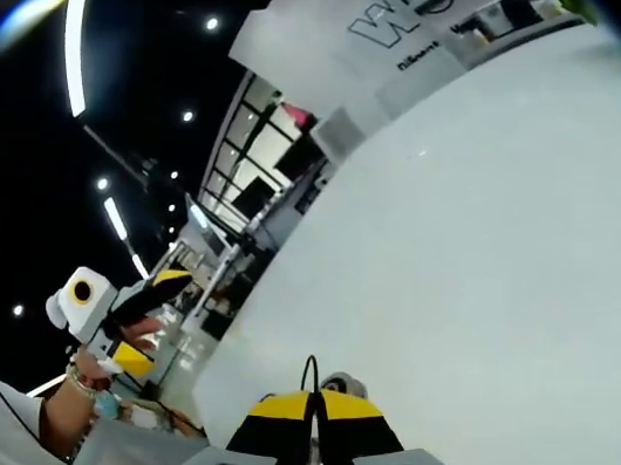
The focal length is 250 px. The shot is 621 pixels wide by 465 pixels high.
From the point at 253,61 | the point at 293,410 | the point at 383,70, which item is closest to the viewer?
the point at 293,410

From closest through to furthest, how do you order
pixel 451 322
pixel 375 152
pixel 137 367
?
pixel 451 322
pixel 137 367
pixel 375 152

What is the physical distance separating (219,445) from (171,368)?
19.104 ft

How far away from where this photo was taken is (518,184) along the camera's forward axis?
17.0cm

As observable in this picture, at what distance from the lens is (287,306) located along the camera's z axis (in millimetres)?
400

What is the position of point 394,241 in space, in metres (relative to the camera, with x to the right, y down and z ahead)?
(0.100, 0.009, 0.284)

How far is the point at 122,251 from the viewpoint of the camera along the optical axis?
384.7 centimetres

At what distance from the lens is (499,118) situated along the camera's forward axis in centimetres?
27.0

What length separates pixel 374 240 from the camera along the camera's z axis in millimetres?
326

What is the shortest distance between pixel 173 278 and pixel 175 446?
0.887ft

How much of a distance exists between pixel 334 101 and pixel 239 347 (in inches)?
97.09

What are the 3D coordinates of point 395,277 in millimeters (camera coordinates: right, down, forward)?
(85, 43, 234)

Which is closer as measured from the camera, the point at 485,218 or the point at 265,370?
the point at 485,218

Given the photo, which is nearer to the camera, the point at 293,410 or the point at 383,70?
the point at 293,410

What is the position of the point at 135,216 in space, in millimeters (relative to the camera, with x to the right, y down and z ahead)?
(-3137, -421, 3657)

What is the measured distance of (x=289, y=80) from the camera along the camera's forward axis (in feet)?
7.43

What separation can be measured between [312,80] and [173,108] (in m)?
2.05

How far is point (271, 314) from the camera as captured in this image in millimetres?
434

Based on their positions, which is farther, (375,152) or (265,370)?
(375,152)

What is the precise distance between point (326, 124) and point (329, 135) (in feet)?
0.27

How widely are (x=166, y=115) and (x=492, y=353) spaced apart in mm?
3927

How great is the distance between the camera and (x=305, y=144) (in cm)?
339.0

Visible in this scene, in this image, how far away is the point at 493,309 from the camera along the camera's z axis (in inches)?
4.78
